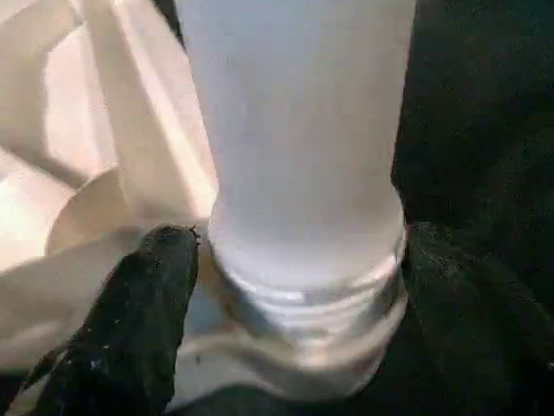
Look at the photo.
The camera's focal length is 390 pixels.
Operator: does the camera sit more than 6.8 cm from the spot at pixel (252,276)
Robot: Yes.
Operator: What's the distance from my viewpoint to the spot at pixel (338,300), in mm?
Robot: 99 mm.
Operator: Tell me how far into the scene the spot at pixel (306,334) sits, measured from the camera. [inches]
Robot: 4.1 in, roughly.
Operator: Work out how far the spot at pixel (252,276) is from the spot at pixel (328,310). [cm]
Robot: Best guess: 2.2 cm.
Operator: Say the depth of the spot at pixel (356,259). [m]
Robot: Around 0.096 m.
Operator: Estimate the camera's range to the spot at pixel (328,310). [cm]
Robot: The depth is 10.0 cm.
